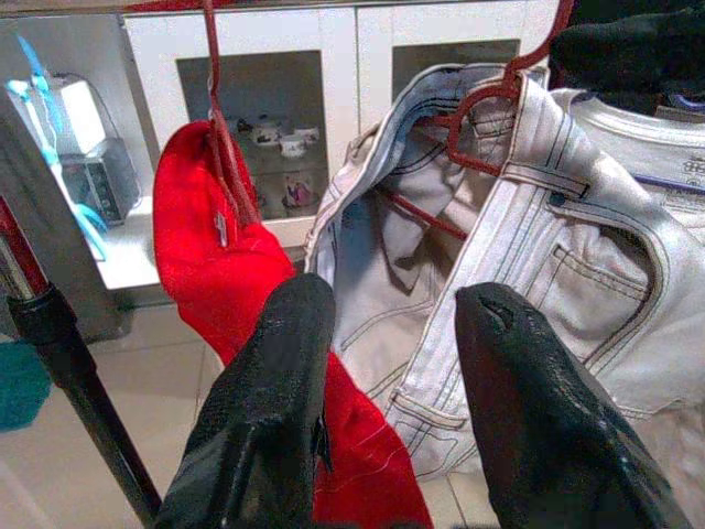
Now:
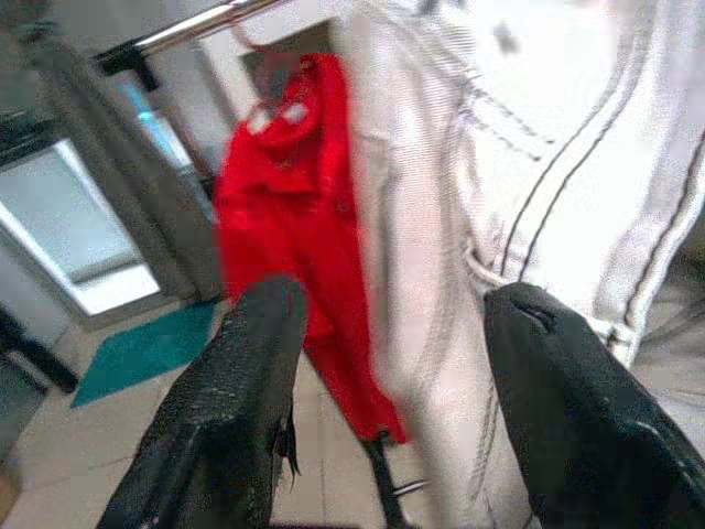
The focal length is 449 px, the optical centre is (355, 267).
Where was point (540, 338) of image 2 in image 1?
on the gripper
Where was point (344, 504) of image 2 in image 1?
out of view
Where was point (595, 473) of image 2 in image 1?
on the gripper
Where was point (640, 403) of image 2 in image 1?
on the gripper
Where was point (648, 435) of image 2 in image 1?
on the gripper
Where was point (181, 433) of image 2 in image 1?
on the gripper
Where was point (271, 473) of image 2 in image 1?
on the gripper
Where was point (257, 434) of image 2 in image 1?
on the gripper
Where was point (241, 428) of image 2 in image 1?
on the gripper
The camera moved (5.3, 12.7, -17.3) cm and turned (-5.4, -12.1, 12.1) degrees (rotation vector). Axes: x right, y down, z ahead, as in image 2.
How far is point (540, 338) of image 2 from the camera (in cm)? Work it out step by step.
Match in image 1: it moves with the camera, so can't triangulate
Depth by eye ≈ 7.6 cm
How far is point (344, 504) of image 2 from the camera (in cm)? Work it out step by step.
Match in image 1: out of view, so can't triangulate
Depth by eye ≈ 90.2 cm
